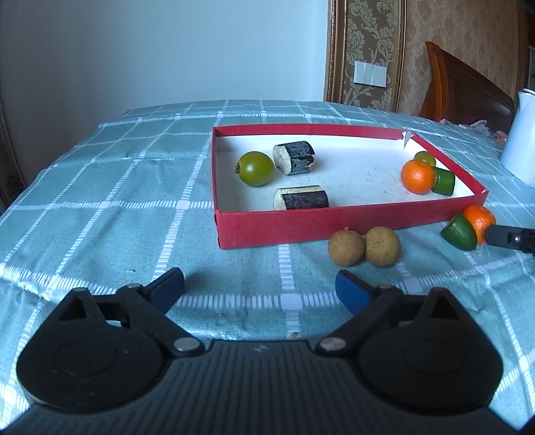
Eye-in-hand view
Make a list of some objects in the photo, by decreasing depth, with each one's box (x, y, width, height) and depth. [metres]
- red and white box: [211, 124, 277, 125], 0.286 m
- green round fruit: [414, 151, 22, 16], 0.274 m
- green cucumber piece: [432, 167, 23, 29], 0.235 m
- small orange fruit: [401, 159, 34, 35], 0.233 m
- green round fruit: [235, 151, 40, 36], 0.223 m
- green cucumber piece: [440, 213, 37, 38], 0.167 m
- brown longan fruit: [328, 228, 37, 39], 0.155 m
- brown longan fruit: [365, 227, 36, 40], 0.152 m

